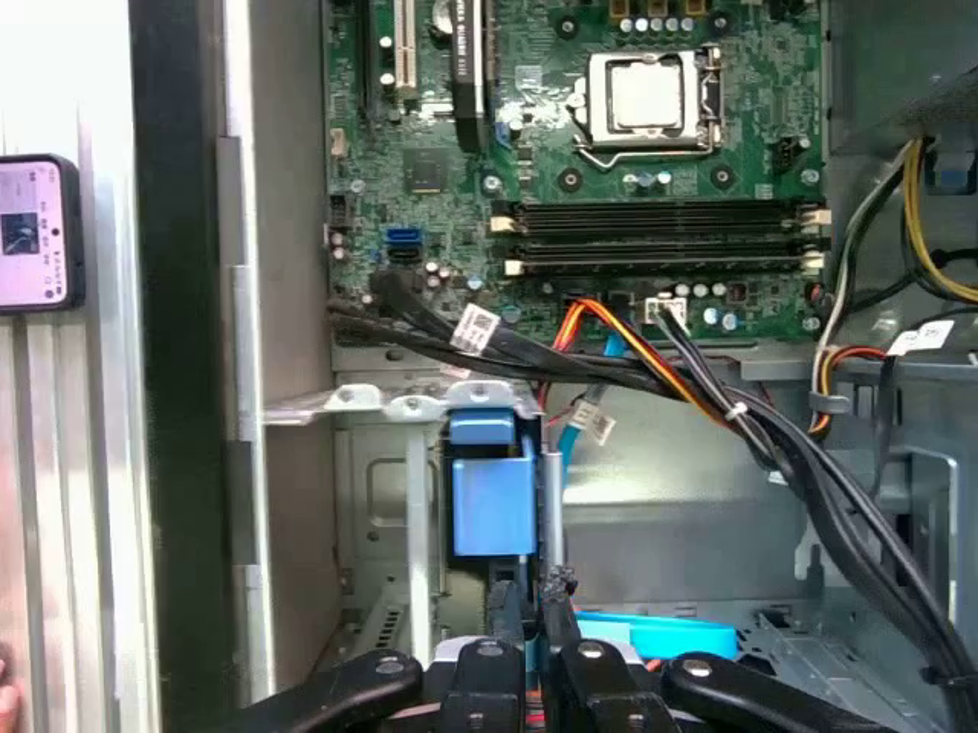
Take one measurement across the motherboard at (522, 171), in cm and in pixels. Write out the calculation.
Real size ~ 24.6 cm
Edge pixels: (327, 171), (822, 171)
Apparent size = 822 - 327 = 495 px
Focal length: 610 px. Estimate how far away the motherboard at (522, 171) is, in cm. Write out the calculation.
Distance = focal length * real size / apparent size = 610 * 24.6 / 495 = 30.3 cm
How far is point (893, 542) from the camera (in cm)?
21.0
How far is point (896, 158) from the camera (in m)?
0.29
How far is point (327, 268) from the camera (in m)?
0.30
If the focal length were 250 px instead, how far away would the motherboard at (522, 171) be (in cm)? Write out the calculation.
Distance = focal length * real size / apparent size = 250 * 24.6 / 495 = 12.4 cm
